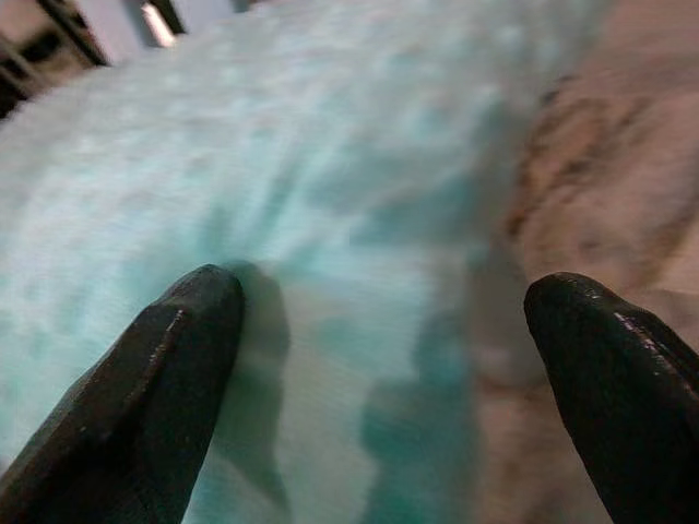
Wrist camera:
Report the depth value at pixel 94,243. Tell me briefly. About 117 millimeters.
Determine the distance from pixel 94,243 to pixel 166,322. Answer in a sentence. That's roughly 59 millimeters.
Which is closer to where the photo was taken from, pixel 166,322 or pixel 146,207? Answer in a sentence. The closer one is pixel 166,322.
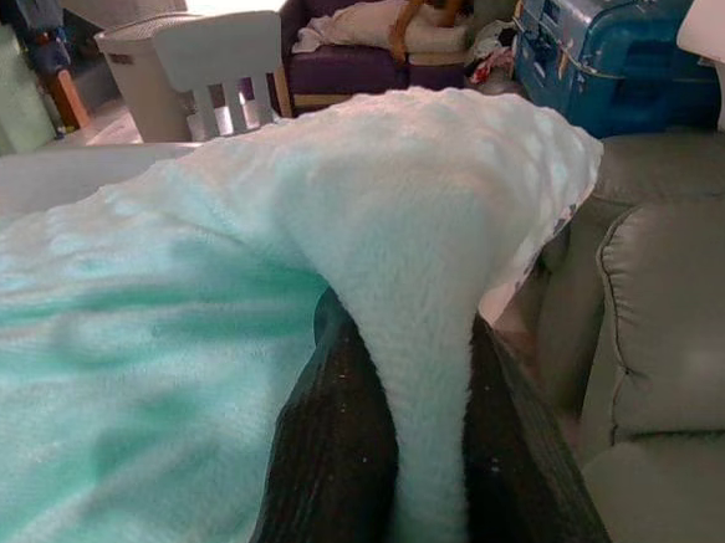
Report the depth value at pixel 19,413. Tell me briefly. About 101 millimeters.
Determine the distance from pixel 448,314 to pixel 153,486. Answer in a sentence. That's roughly 62 millimeters.
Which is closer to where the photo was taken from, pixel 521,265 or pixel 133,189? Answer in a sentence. The closer one is pixel 521,265.
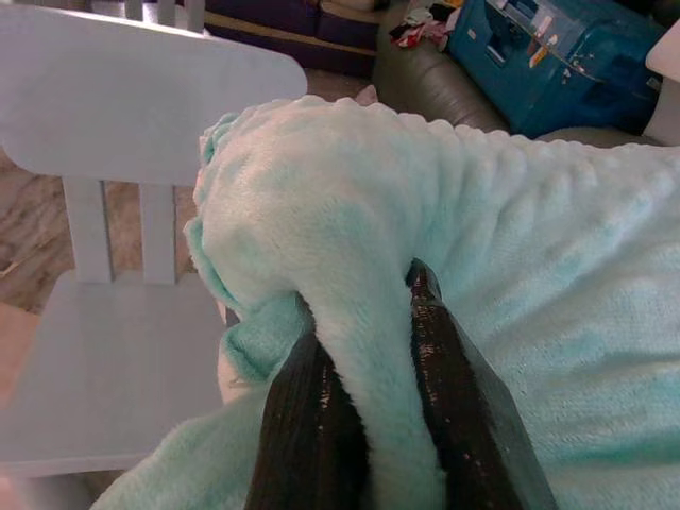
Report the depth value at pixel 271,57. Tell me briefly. About 499 millimeters.
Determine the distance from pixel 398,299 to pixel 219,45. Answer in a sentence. That's roughly 502 millimeters.
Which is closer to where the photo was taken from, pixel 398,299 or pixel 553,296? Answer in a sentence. The closer one is pixel 398,299.
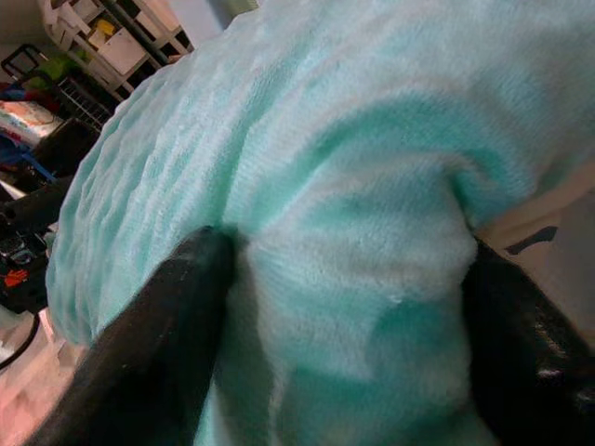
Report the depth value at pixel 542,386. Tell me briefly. About 60 millimeters.
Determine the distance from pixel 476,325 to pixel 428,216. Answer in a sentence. That's roughly 23 millimeters.
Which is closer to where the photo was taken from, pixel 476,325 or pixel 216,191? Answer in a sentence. The closer one is pixel 476,325.
